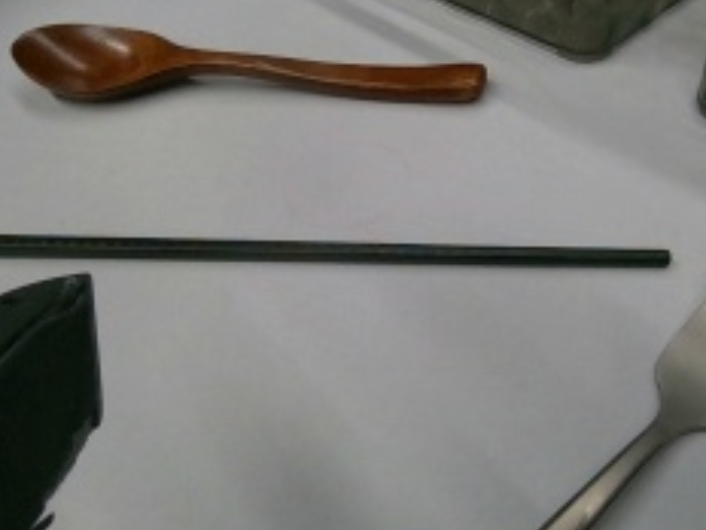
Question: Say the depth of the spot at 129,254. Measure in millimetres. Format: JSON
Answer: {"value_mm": 197}

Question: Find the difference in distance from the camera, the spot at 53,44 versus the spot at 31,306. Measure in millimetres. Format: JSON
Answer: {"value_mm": 171}

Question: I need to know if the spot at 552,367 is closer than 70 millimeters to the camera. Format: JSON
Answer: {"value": false}

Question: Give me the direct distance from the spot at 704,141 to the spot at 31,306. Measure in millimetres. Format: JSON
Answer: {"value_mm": 185}

